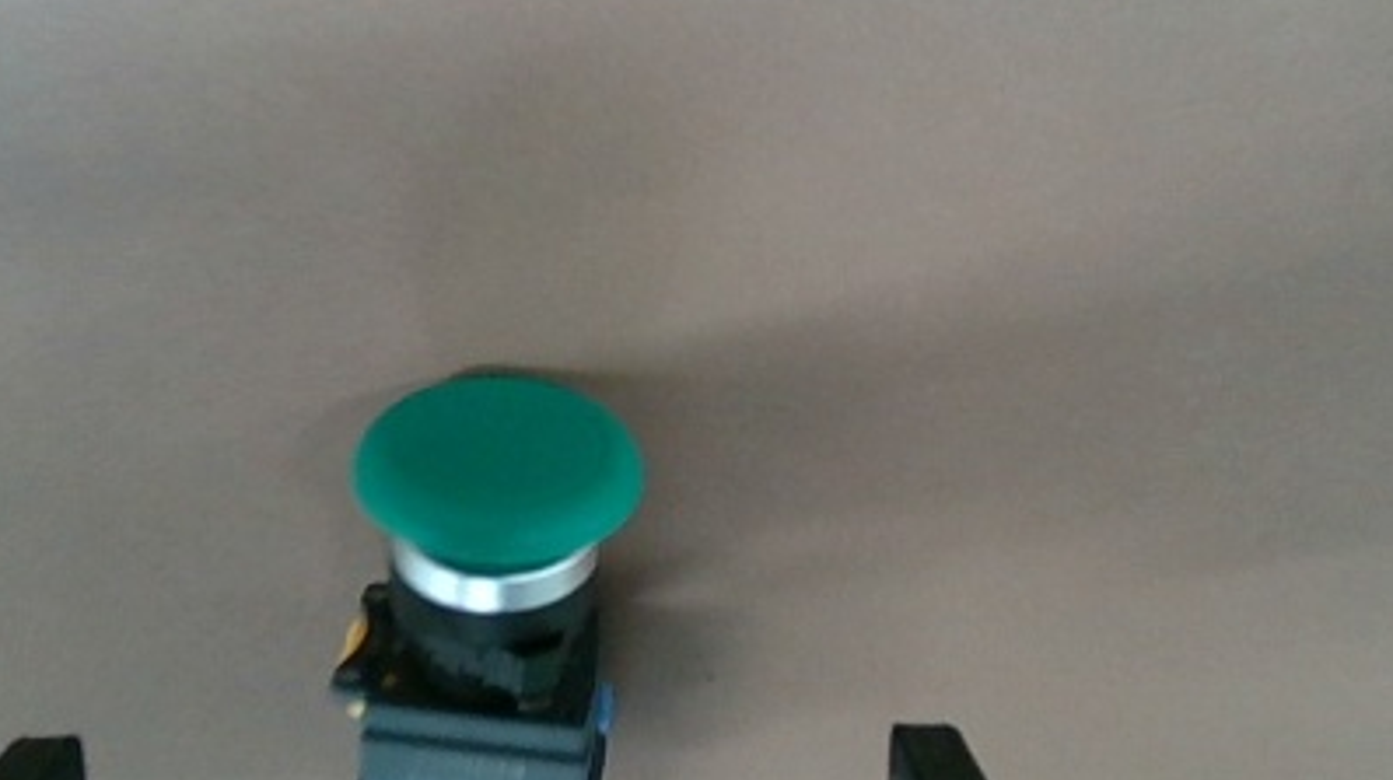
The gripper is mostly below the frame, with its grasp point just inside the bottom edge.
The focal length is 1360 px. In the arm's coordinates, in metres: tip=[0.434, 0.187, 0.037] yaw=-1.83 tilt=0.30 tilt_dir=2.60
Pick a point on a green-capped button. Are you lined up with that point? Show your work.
Green-capped button: at (495, 470)
Spot straight below the gripper: (514, 667)
Error right in the image ≈ -0.003 m
Error up in the image ≈ 0.026 m
Image right, in the arm's axes = (cos(yaw), sin(yaw)) = (cos(-1.83), sin(-1.83)) = (-0.256, -0.967)
Image up, in the arm's axes = (-sin(yaw), cos(yaw)) = (0.967, -0.256)
Move = error right × image right + error up × image up = -0.003 × (-0.256, -0.967) + 0.026 × (0.967, -0.256) = (0.026, -0.004) m
Target = tip + move = (0.434, 0.187) + (0.026, -0.004) = (0.460, 0.183) m
Length of the move = √(0.026² + (-0.004)²) = 0.026 m
Lined up (within 0.02 m)? 0.026 ≥ 0.02, so no
